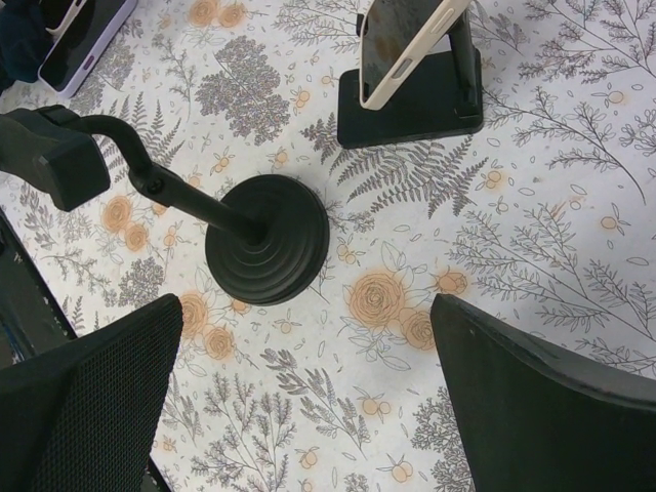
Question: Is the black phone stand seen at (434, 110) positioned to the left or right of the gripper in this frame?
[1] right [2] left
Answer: [1]

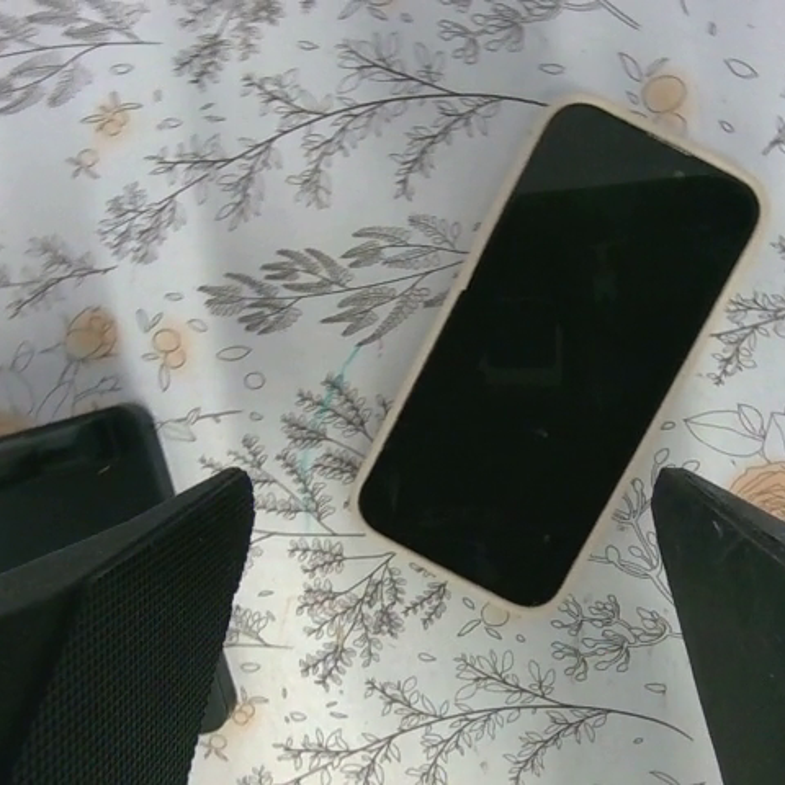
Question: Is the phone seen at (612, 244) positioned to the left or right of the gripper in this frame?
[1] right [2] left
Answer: [1]

